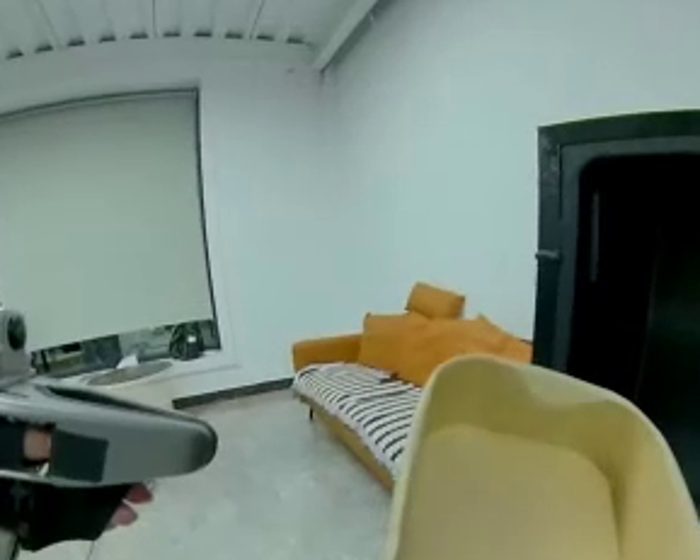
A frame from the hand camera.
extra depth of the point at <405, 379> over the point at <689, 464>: 1.39 metres
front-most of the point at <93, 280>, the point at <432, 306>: The point at <432, 306>
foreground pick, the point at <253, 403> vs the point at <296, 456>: The point at <296, 456>
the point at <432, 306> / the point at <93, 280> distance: 2.51 metres
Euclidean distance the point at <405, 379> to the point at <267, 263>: 1.69 metres
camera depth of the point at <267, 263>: 3.01 metres
